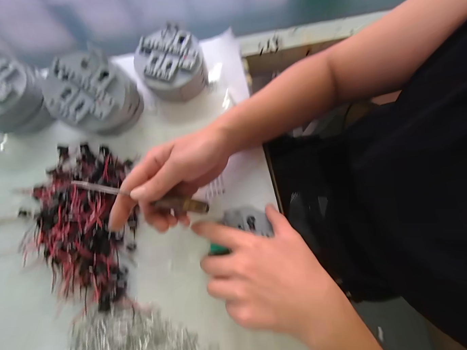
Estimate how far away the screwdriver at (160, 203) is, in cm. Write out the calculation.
Edges: (72, 184), (209, 206)
Real size parallel to the image plane: about 15.6 cm
Apparent size = sqrt((209 - 72)^2 + (206 - 184)^2) = 139 px
Focal length: about 200 px
Depth = focal length * real size / apparent size = 200 * 15.6 / 139 = 22.4 cm
